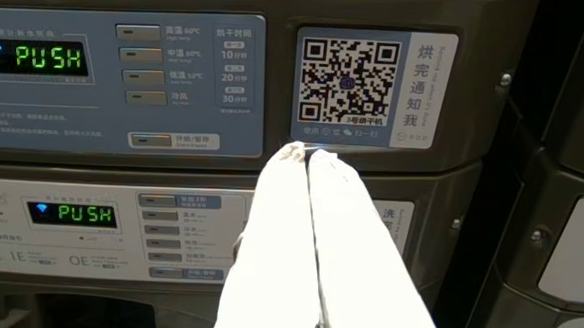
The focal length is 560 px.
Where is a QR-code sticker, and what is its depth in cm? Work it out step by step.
Location: (347, 67)
Edge pixels: (301, 78), (395, 84)
Apparent size = sqrt((395 - 301)^2 + (84 - 78)^2) = 94 px
Actual size ≈ 6.2 cm
Distance = focal length * actual size / apparent size = 560 * 6.2 / 94 = 36.9 cm
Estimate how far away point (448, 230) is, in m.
0.47
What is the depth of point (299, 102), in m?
0.38
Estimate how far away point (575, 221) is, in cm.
43.6
